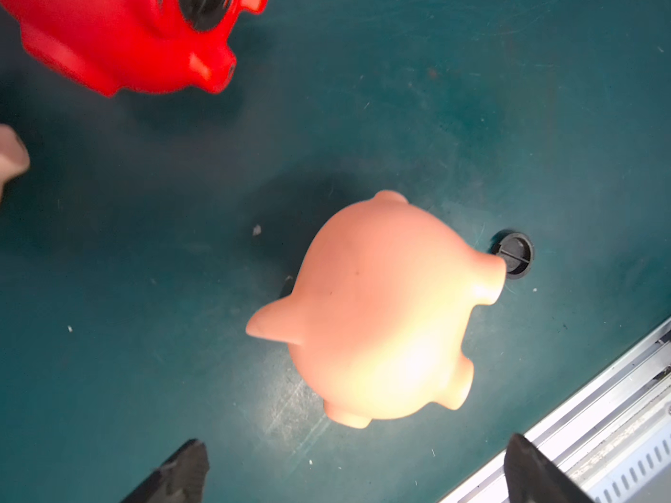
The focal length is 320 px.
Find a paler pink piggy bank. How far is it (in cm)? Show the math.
Position in the image: (372, 317)
Edge pixels: (324, 402), (456, 234)
Apparent size = sqrt((456 - 324)^2 + (402 - 234)^2) = 214 px
Physical size: about 10.0 cm
Depth = focal length * physical size / apparent size = 320 * 10.0 / 214 = 15.0 cm
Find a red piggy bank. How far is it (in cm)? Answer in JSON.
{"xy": [126, 18], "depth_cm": 12.5}
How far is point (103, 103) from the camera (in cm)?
19.8
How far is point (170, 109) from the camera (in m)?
0.206
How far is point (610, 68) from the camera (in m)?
0.265
